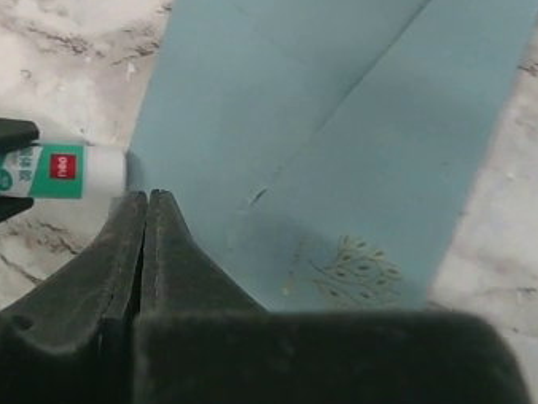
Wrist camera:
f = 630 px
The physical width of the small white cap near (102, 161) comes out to 1.4 centimeters.
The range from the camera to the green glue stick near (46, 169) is 20.9 centimeters.
